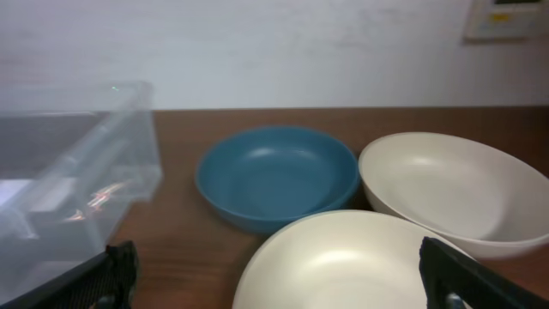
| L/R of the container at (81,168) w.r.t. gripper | Left. |
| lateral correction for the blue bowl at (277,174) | Right by 0.6 centimeters. |
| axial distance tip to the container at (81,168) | 14.8 centimeters. |
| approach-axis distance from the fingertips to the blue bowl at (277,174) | 28.6 centimeters. |
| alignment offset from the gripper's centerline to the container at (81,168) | Left by 17.3 centimeters, then down by 4.5 centimeters. |
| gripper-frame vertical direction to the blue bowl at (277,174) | Down. |
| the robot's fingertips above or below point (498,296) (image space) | Above. |
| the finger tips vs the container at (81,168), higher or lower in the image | Lower. |
